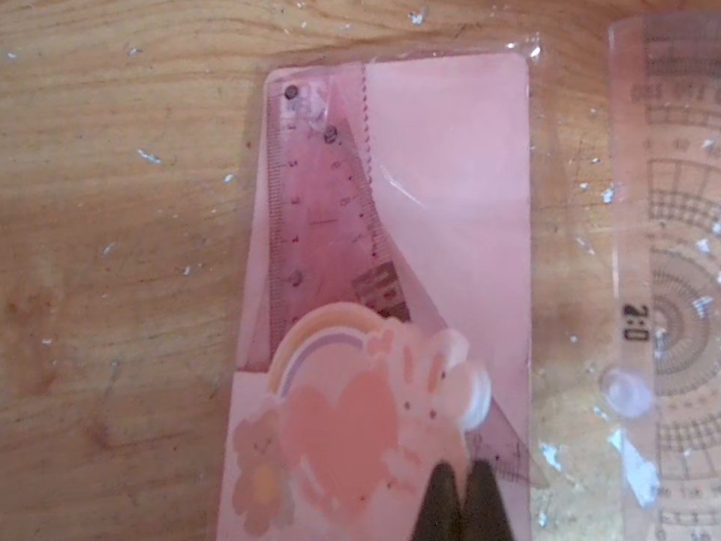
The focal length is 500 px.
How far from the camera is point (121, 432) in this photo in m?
0.149

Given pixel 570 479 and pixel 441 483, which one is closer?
pixel 441 483

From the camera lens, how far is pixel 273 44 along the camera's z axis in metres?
0.157

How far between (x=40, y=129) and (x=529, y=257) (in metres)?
0.143

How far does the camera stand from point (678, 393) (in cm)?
13.8

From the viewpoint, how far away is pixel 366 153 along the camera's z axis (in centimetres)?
15.1

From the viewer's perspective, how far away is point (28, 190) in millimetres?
157

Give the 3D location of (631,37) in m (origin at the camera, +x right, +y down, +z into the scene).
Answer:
(0.090, -0.073, 0.148)

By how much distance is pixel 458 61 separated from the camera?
151mm

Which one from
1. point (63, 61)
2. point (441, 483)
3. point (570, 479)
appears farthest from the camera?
point (63, 61)

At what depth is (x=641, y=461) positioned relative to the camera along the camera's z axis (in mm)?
137

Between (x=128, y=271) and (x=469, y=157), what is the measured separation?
0.100 m

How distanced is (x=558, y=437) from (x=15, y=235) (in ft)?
0.515

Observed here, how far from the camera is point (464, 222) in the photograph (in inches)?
5.73

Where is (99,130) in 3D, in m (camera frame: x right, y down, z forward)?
(-0.073, -0.039, 0.157)

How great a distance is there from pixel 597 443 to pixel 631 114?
0.095 metres

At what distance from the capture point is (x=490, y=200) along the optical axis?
0.146m

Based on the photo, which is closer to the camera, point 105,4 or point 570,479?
point 570,479

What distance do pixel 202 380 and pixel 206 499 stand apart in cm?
2.7

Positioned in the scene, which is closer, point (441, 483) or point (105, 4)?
point (441, 483)

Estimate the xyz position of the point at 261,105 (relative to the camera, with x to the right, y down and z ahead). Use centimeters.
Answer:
(-2.8, -4.7, 15.5)

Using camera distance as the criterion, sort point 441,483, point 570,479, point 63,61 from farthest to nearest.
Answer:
1. point 63,61
2. point 570,479
3. point 441,483

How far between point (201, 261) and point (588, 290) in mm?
111
